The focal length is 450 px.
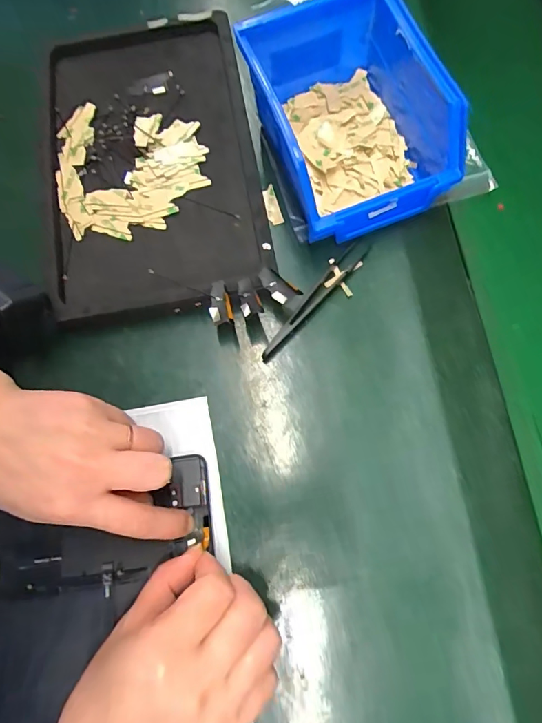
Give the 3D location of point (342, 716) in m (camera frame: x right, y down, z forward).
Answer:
(0.039, 0.192, 0.246)

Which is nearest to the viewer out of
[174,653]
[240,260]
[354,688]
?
[174,653]

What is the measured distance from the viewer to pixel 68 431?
0.761 ft

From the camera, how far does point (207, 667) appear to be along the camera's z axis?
0.668 ft

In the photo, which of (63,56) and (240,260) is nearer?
(240,260)

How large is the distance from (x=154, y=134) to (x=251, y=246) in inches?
5.21

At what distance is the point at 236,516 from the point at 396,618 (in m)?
0.106

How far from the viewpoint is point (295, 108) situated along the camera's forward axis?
35.5 cm

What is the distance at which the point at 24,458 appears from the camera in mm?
222

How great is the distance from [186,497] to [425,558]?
143mm

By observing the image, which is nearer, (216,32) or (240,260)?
(240,260)

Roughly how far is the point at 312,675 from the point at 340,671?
0.052 feet

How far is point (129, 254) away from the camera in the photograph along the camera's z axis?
1.049ft

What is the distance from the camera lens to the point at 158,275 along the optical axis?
30.4 centimetres

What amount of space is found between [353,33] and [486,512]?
33.9 centimetres

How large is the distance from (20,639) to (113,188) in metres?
0.300

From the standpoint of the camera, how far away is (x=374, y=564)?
0.262m

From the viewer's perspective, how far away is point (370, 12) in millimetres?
316

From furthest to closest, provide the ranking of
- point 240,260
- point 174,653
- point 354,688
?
point 240,260 > point 354,688 > point 174,653

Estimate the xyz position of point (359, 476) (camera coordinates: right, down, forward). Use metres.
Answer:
(0.054, 0.070, 0.277)

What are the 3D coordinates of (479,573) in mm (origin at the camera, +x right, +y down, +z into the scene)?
(119, 121, 261)

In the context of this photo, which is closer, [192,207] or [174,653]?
[174,653]

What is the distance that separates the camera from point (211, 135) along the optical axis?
353 mm
